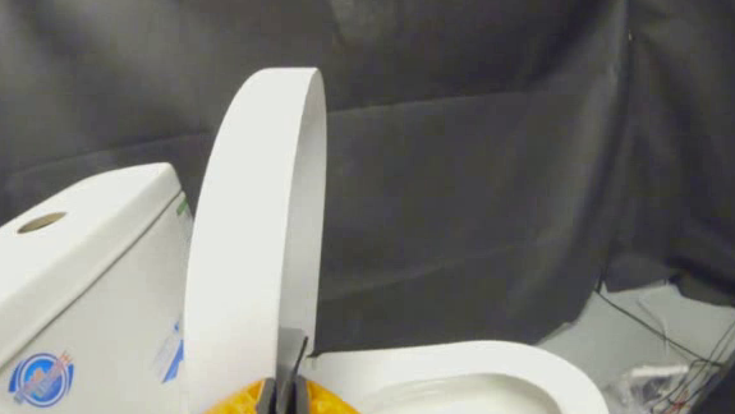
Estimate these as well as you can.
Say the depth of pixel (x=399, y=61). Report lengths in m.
The estimated depth of pixel (x=399, y=61) from the camera is 0.673m.
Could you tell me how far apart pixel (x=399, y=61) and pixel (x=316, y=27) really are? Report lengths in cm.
The Euclidean distance from pixel (x=399, y=61) to pixel (x=316, y=27) measures 15.6cm.
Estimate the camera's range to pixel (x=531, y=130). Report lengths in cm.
The camera is separated from pixel (x=531, y=130) by 83.6cm.
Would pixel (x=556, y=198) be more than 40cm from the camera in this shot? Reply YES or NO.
YES
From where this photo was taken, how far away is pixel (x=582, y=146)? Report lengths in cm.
Pixel (x=582, y=146) sits 91.0cm from the camera.
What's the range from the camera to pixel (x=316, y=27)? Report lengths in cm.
Pixel (x=316, y=27) has a depth from the camera of 60.1cm.
